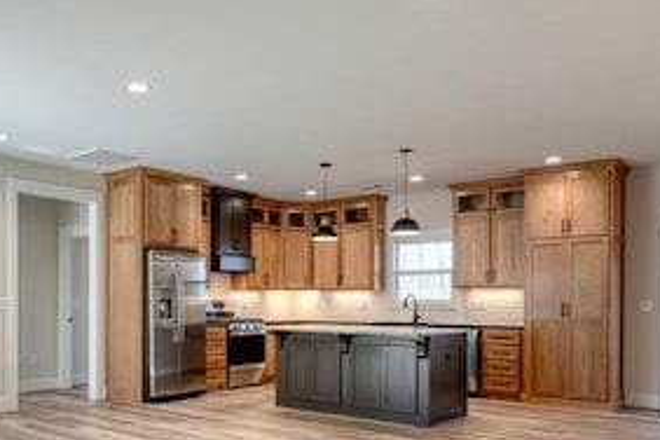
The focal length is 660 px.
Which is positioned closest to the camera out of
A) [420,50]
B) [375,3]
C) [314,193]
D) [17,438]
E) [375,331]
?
[375,3]

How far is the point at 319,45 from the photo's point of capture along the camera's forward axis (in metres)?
4.12

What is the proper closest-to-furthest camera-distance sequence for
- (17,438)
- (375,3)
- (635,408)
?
(375,3), (17,438), (635,408)

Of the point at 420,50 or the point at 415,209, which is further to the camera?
the point at 415,209

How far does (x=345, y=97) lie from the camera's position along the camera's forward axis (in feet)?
16.9

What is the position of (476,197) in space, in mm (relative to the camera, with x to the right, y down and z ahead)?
(1799, -227, 8932)

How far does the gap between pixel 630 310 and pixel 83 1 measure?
6.95 metres

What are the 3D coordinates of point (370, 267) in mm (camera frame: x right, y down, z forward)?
(537, 733, 9684)

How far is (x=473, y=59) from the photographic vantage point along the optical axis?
176 inches

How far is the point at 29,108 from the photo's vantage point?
16.6 feet

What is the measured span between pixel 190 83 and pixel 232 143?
6.04ft

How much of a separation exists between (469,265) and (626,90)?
12.5 ft

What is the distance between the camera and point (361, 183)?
886 centimetres

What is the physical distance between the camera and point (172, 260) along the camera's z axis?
24.8ft

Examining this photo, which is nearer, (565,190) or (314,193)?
(565,190)

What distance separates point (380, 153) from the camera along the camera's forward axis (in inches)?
279

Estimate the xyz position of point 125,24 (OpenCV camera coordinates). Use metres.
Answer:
(-1.14, -1.06, 3.65)

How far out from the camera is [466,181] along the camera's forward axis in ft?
28.7

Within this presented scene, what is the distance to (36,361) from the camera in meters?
8.02

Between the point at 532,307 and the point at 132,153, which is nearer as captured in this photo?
the point at 132,153

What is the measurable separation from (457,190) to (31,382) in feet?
20.0

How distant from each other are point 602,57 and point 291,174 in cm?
420

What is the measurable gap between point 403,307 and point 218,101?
5329mm
